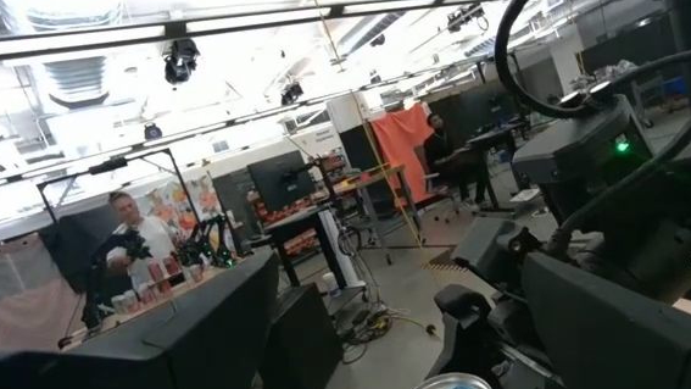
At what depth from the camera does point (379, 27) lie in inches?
196.39

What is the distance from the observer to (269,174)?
128.30 inches

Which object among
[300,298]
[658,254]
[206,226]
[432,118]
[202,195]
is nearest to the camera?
[658,254]

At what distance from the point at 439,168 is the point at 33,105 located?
4.151m

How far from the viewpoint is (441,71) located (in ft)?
17.004

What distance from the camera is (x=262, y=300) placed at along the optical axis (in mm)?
94

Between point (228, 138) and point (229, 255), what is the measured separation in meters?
2.176

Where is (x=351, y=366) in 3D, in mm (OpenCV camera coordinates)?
(41, 1132, 2580)

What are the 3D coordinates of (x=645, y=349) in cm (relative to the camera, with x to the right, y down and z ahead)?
(5.0, 2.6, 6.3)

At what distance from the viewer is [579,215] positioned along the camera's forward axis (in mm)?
218

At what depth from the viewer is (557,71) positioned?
4789 mm

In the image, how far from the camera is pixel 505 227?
0.216 metres

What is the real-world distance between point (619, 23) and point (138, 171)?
5.384 m

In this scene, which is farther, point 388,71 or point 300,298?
point 388,71

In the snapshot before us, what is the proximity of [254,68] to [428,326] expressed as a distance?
3795 mm

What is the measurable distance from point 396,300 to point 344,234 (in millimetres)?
764

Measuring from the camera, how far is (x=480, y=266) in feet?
0.702

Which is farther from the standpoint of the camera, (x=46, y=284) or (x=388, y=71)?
(x=388, y=71)

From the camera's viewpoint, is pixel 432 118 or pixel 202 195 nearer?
pixel 202 195

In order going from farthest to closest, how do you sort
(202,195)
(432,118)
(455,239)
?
(432,118) > (455,239) > (202,195)

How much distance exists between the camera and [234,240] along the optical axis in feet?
10.987

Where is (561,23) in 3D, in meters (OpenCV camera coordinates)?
(2.647, -2.095, 4.709)

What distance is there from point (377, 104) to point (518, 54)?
189.7cm
